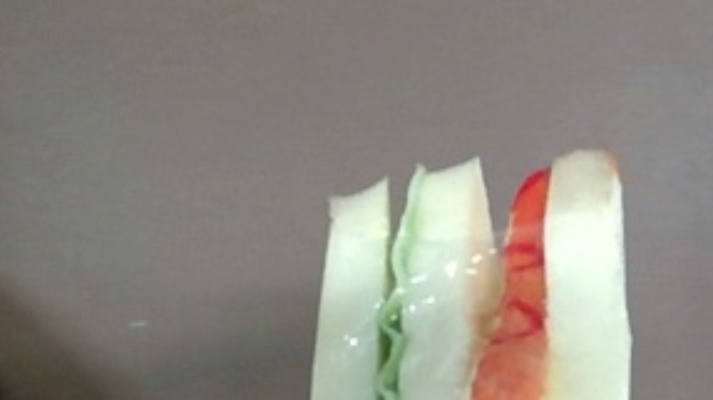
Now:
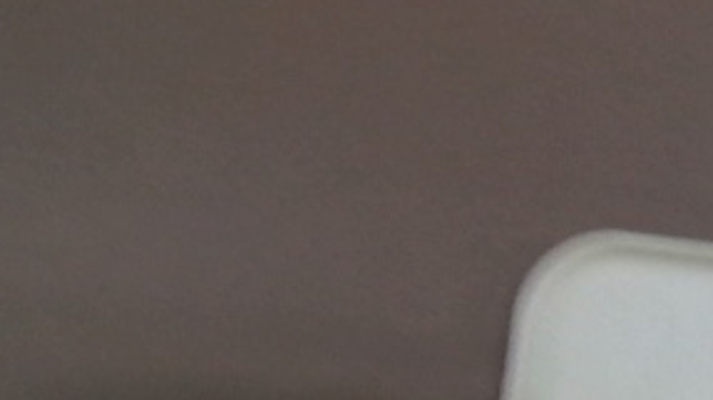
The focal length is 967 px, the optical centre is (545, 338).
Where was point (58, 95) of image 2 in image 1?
[279, 50]
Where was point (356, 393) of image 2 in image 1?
hidden
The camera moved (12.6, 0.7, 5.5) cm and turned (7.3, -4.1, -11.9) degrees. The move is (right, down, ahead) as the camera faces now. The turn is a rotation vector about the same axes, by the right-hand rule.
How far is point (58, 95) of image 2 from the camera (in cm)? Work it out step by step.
Same point in image 1: (279, 50)
Lens distortion: small
Corrected for the turn = (279, 50) rotated by (-7.3, 4.1, 11.9) degrees = (408, 143)
Disparity in x = 408 - 58 = 350 px
Pixels from centre = 408 - 545 = -137 px
Depth = (focal length * move right - pixels from centre * move ahead) / disparity = (967 * 12.6 - (-137) * 5.5) / 350 = (12184.2 - (-753.5)) / 350 = 12937.7 / 350 = 37.0 cm
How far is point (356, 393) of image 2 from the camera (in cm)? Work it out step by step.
Same point in image 1: hidden, so can't triangulate
Estimated depth ~ 35.1 cm
